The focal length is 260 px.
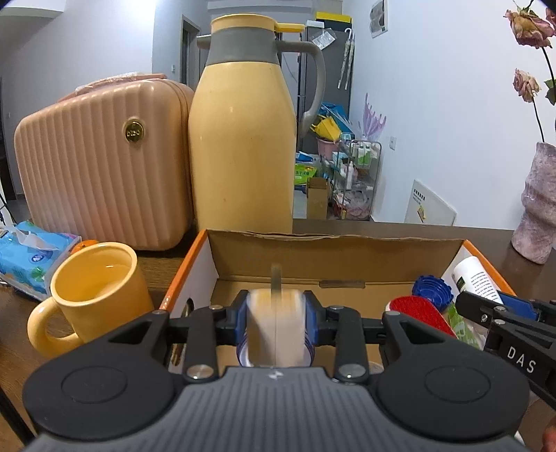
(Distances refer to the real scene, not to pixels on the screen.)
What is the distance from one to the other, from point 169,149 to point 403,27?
5.770 feet

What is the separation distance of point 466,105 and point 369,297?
41.21 inches

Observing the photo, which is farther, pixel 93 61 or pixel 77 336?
pixel 93 61

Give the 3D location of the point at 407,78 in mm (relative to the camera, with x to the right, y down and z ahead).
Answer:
(803, -950, 1253)

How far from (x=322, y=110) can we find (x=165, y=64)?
1745mm

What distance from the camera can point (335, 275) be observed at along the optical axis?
301 mm

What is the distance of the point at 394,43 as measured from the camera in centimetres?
130.8

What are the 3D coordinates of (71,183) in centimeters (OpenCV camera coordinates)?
(-28.4, -6.7, 27.0)

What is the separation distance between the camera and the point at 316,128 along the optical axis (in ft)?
7.909

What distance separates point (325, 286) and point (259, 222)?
112 mm

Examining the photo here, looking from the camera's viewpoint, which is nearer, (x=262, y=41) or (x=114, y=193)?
(x=262, y=41)

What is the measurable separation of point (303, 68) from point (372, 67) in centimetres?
84.7

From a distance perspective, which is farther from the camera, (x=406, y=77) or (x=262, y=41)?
(x=406, y=77)

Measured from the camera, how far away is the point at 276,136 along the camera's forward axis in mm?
284

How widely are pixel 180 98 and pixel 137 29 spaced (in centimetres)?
256.7

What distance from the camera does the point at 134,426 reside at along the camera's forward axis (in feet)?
0.117

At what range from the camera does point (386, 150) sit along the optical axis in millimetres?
1667

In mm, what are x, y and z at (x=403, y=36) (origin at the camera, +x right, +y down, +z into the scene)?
(809, -1255, 1164)

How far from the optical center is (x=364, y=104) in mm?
2048

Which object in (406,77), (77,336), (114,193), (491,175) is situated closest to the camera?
(77,336)

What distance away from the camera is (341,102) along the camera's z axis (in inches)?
98.63

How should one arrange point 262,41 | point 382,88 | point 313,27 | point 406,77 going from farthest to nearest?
point 313,27
point 382,88
point 406,77
point 262,41

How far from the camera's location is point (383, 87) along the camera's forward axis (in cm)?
162.5
